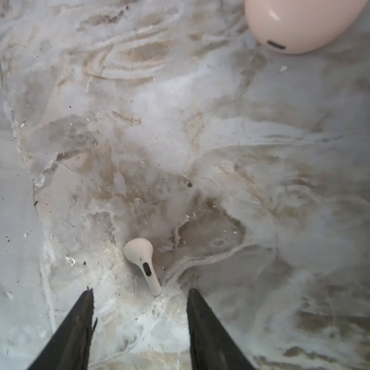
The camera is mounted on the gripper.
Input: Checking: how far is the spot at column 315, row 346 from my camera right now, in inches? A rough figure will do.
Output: 5 in from the camera.
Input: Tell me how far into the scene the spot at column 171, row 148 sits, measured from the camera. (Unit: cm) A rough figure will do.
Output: The camera is 12 cm from the spot at column 171, row 148.
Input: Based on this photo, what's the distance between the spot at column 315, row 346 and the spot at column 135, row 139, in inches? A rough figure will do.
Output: I get 6 in.
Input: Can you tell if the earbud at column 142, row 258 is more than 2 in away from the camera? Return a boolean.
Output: true
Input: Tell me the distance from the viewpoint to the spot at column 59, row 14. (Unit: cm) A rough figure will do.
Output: Estimated at 11 cm.
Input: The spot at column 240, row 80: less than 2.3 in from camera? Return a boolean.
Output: false
